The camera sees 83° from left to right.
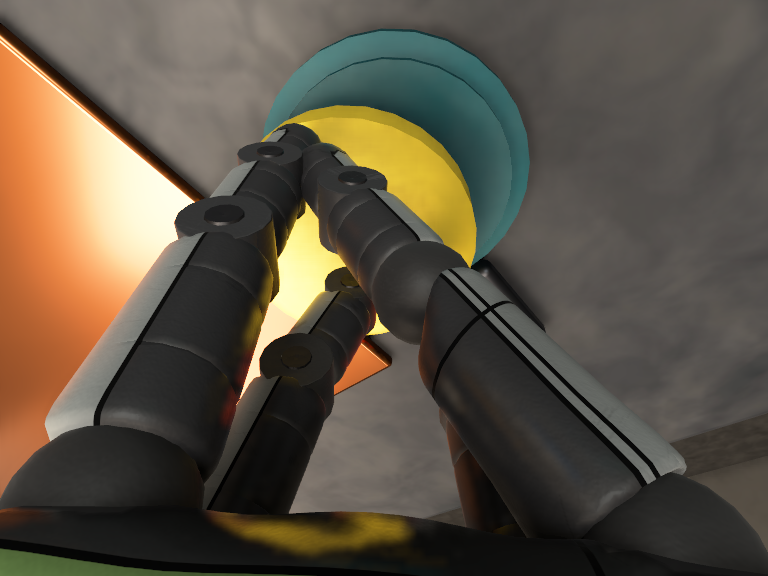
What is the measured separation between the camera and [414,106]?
16.3cm

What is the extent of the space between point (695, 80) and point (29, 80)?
0.26m

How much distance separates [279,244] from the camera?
0.298ft

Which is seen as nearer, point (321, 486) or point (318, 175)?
point (318, 175)

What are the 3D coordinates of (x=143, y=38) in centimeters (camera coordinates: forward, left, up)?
(16.6, 9.3, 9.6)

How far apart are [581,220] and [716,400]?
169 mm

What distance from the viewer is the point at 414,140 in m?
0.15

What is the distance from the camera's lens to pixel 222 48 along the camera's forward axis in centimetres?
16.6

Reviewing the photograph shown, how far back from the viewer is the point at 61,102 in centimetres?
17.6

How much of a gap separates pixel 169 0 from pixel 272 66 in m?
0.04

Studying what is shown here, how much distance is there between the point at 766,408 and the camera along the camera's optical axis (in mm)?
271

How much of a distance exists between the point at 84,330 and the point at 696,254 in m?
0.34

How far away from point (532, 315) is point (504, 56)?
12.5 cm

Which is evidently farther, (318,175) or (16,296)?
(16,296)

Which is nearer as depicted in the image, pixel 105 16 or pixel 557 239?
pixel 105 16

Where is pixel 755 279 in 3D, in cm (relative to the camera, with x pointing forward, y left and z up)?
(21.4, -18.4, 0.4)

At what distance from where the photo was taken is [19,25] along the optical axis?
16.6 cm

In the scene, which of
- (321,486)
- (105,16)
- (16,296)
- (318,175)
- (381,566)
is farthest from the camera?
(321,486)

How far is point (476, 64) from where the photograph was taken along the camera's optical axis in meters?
0.16

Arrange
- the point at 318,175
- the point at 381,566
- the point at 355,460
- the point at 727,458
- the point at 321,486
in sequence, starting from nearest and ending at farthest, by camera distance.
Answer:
the point at 381,566 < the point at 318,175 < the point at 355,460 < the point at 321,486 < the point at 727,458

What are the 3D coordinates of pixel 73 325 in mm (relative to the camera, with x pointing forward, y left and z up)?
(257, 185, -22)

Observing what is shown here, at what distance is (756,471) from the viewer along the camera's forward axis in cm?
157.7

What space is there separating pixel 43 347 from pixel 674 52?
0.36 m
